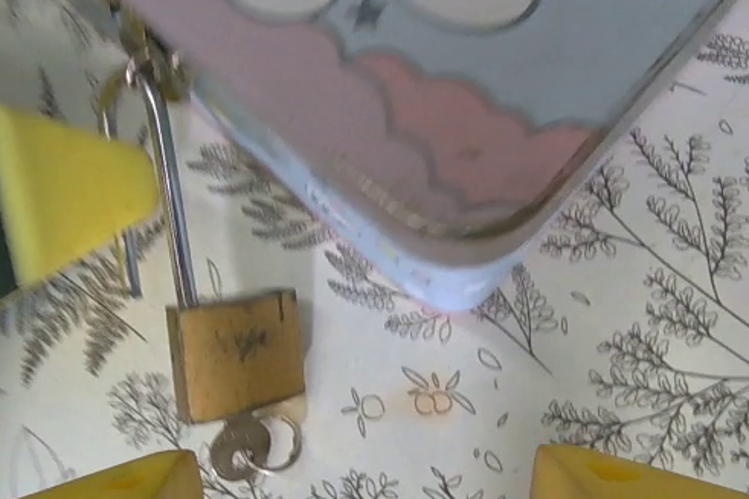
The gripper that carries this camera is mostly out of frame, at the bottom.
From fingertips to the key at (247,444), what's the distance? Tell me briefly.
Answer: Distance is 6.1 centimetres.
How far should the end effector advance along its axis to be level with the shut tin at (508,23)? Tell me briefly.
Answer: Roughly 2.2 centimetres ahead of the tips.
Estimate the camera's range to the padlock at (234,350). Tell me briefly.
Answer: Depth: 13.2 centimetres.
Alignment to the shut tin at (508,23), two components please: lateral and vertical. Tell me briefly.
Answer: Move the gripper 2.0 centimetres right and 6.5 centimetres up.
Please report the left/right offset of the padlock at (234,350) from the gripper. Tell me briefly.
Answer: Roughly 2.9 centimetres left for the padlock at (234,350).
